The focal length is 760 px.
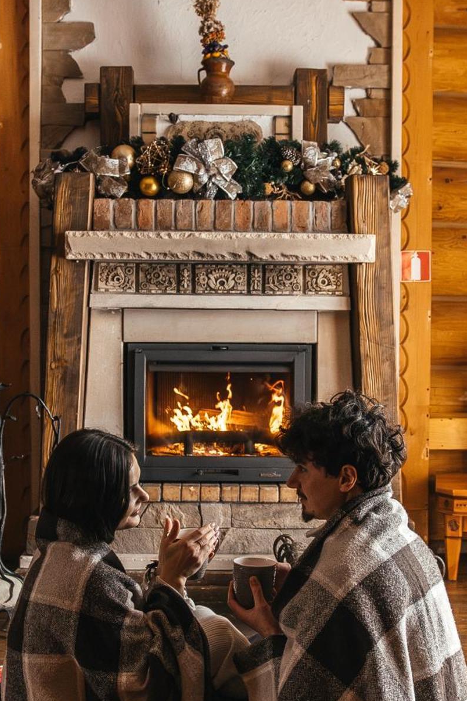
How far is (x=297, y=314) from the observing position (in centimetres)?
341

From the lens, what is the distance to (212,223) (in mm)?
3348

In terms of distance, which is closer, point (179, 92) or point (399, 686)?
point (399, 686)

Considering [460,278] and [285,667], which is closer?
[285,667]

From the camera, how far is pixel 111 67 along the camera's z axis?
11.9ft

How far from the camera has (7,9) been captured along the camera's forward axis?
3725mm

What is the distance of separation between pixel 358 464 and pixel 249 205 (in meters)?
2.12

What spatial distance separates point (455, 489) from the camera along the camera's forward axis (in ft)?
11.0

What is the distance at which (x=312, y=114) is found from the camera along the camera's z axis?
3.66 m

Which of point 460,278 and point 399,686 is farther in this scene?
point 460,278

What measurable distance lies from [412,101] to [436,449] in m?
1.71

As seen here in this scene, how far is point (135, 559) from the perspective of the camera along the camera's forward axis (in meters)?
3.23

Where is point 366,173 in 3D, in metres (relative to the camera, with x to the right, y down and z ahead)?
(0.59, -0.79, 3.47)

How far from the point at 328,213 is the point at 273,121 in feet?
1.78

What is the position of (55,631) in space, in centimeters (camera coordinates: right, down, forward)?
(-34, 54, 145)

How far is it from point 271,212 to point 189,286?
486 millimetres

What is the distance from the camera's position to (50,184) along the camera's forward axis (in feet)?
11.3

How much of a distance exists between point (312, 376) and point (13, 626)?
82.9 inches

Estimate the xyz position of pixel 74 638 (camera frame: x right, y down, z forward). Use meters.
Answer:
(-0.31, 0.55, 1.44)

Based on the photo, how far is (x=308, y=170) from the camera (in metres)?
3.44

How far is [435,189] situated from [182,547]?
2873 millimetres
